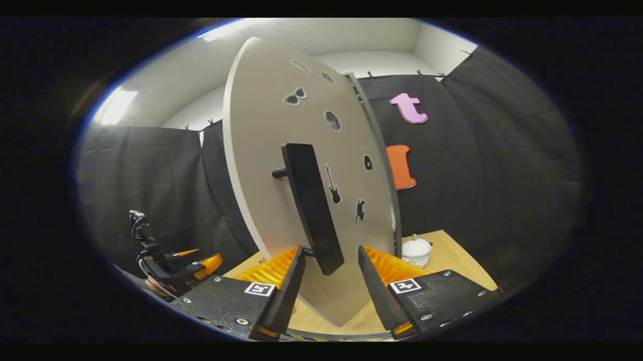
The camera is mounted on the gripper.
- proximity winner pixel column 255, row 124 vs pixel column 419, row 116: pixel column 255, row 124
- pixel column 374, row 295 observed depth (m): 0.075
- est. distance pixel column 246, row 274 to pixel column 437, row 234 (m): 0.895
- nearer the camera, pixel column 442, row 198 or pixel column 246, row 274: pixel column 246, row 274
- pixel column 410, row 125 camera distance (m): 0.747
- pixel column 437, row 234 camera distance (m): 0.630
